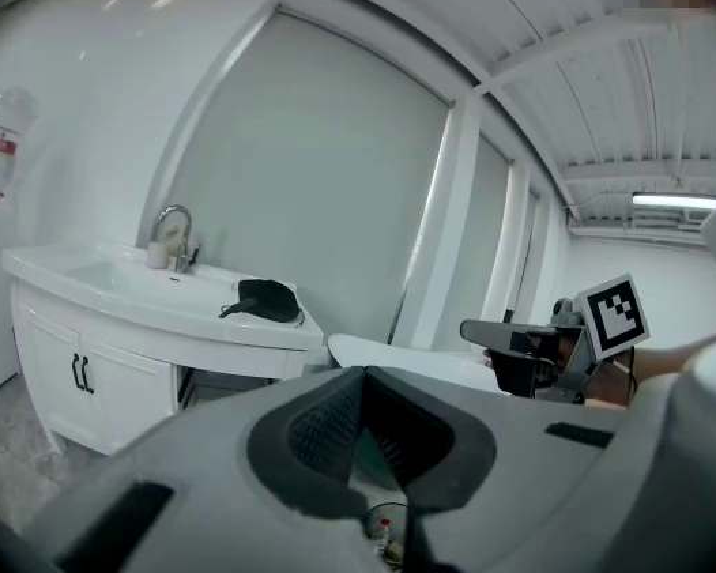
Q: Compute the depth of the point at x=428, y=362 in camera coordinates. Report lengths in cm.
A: It's roughly 125.8 cm from the lens.
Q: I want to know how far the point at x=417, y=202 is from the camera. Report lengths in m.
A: 1.364 m from the camera.
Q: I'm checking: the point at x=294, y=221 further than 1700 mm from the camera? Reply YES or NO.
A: NO
